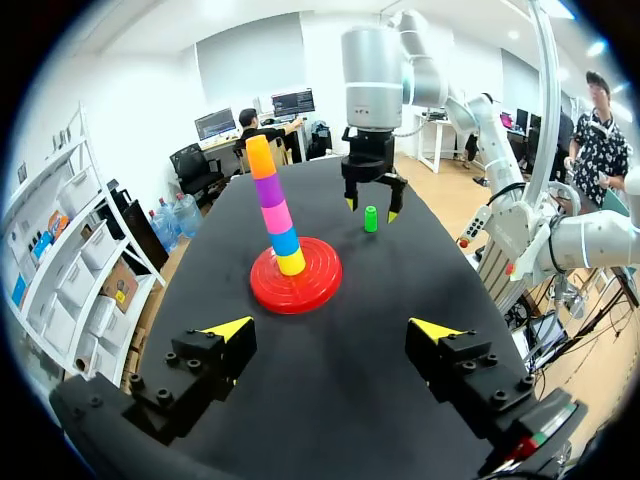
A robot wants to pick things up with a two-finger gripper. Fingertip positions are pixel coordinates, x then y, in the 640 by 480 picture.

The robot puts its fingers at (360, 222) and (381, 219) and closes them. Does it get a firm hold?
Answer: Yes

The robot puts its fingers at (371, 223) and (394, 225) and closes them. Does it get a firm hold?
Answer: No

